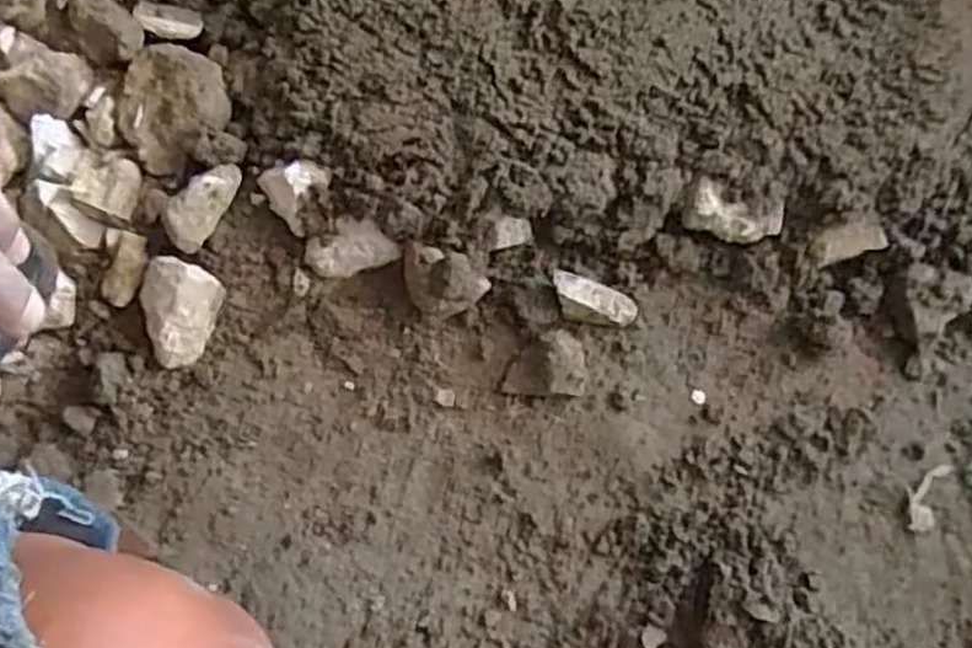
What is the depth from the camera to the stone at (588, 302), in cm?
62.0
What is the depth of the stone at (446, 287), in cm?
61.2
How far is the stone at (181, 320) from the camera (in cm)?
61.3
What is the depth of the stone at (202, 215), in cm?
63.0
